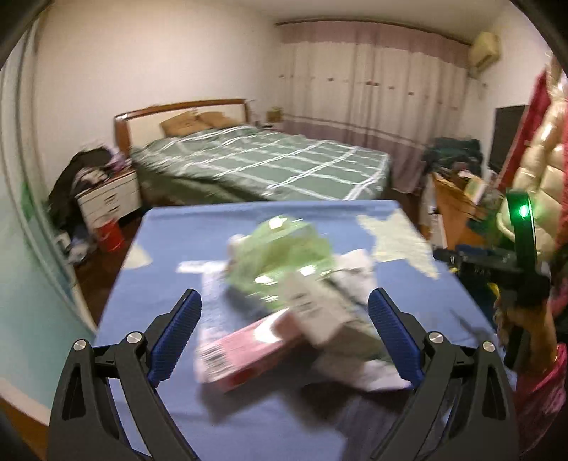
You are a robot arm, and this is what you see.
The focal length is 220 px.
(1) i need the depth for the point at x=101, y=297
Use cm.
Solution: 101.8 cm, roughly.
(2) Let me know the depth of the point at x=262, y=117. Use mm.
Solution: Maybe 3154 mm.
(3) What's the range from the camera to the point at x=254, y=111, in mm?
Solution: Depth: 2933 mm.
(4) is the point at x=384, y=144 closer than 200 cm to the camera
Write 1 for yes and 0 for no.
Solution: 0
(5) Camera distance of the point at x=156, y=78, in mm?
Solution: The point at x=156, y=78 sits about 1553 mm away.
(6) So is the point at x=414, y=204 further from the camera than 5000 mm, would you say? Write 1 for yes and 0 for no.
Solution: 0
